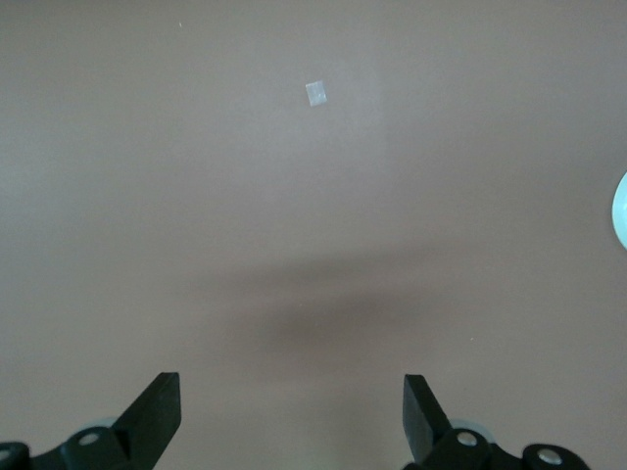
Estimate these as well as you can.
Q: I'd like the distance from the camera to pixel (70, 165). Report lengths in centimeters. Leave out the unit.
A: 56.1
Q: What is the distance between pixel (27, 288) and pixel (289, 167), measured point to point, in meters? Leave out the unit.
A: 0.455
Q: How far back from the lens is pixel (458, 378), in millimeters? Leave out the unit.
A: 603
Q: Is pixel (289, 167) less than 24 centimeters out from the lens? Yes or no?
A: no
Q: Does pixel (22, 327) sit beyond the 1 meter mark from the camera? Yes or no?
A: no
